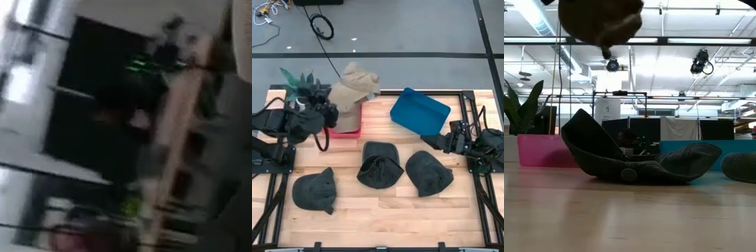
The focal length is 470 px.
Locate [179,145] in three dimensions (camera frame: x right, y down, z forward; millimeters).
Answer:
(295, 103, 2574)

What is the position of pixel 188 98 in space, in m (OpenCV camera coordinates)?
(0.342, -0.150, 2.568)

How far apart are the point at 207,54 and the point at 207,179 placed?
2.516ft

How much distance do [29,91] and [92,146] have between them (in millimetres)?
689

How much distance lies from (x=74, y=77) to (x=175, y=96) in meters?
1.318

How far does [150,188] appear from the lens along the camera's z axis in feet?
9.295

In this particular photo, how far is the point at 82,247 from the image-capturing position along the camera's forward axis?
348.2 centimetres

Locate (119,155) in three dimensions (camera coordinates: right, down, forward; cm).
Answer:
(-2.8, 22.5, 380.1)

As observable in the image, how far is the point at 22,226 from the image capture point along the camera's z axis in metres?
3.952

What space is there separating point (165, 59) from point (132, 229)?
3.789ft

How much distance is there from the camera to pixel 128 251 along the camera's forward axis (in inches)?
128.67

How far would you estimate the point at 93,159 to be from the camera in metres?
3.798

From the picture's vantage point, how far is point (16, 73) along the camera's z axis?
401.1 cm

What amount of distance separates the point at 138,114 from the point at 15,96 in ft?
3.760

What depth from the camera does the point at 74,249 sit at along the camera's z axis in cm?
350.3

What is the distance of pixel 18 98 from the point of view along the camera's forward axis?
157.64 inches

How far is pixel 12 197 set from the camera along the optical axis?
12.959ft

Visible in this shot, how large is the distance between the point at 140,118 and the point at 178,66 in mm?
613
